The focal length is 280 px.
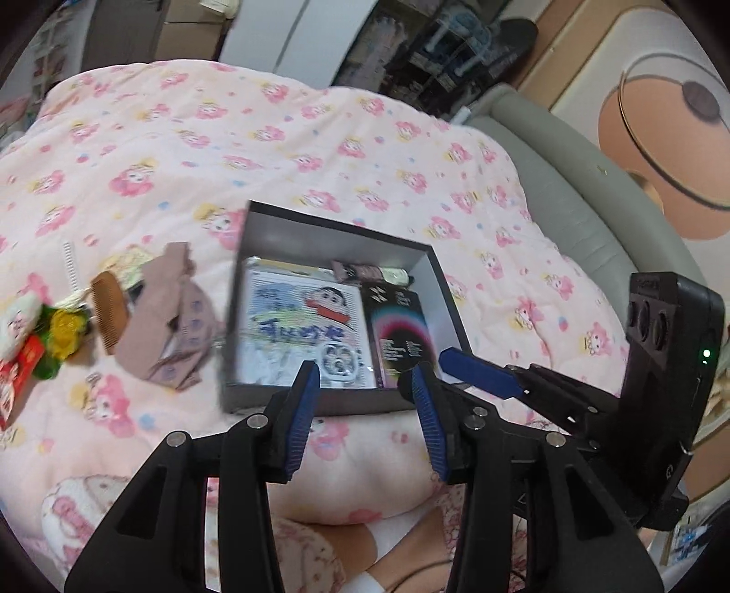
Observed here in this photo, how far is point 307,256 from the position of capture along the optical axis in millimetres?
425

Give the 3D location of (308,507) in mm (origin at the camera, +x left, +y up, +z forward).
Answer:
(57, -222, 235)

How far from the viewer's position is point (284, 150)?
621 millimetres

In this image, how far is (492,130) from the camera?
3.479 feet

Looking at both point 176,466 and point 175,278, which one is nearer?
point 176,466

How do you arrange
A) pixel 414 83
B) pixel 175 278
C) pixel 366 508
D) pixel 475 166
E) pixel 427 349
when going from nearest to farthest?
1. pixel 366 508
2. pixel 175 278
3. pixel 427 349
4. pixel 475 166
5. pixel 414 83

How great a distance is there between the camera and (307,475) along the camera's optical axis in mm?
253

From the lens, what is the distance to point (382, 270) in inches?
18.35

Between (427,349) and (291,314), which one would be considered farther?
(427,349)

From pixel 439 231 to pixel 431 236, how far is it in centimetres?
3.5

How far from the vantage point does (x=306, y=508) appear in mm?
234

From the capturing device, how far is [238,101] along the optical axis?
601mm

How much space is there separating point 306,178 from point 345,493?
606 mm

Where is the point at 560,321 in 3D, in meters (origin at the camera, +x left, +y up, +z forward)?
(-0.440, -0.049, 0.509)

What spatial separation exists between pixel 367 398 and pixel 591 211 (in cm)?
100.5

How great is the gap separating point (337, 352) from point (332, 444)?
115 mm

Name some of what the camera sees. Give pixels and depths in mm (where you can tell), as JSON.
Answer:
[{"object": "brown wooden comb", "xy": [110, 310]}, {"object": "yellow-green toy", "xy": [62, 335]}, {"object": "pink flower-printed quilt", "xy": [183, 151], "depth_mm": 429}, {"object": "cartoon picture book", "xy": [306, 319], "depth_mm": 347}, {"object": "dark rectangular cardboard box", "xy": [338, 404], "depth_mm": 286}, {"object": "beige cloth", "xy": [169, 324], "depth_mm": 266}]

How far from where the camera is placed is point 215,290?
34.5 centimetres
